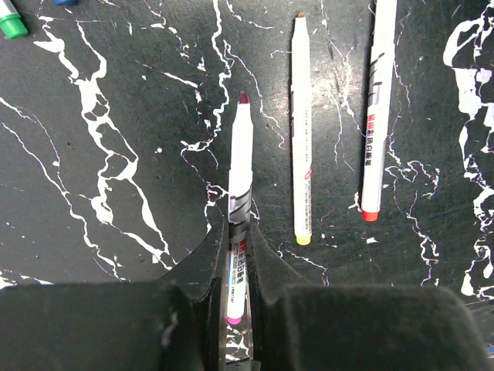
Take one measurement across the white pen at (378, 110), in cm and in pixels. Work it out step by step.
Actual size ≈ 1.0 cm
Edges: (368, 109), (388, 111)
Apparent size = √((388 - 368)² + (111 - 109)²) = 20 px
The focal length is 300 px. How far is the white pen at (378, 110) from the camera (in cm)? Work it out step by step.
Depth = focal length · actual size / apparent size = 300 · 1.0 / 20 = 15.0 cm
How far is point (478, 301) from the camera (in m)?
0.24
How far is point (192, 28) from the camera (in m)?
0.14
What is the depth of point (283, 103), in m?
0.16
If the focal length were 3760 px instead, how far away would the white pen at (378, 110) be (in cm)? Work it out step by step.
Depth = focal length · actual size / apparent size = 3760 · 1.0 / 20 = 188.0 cm
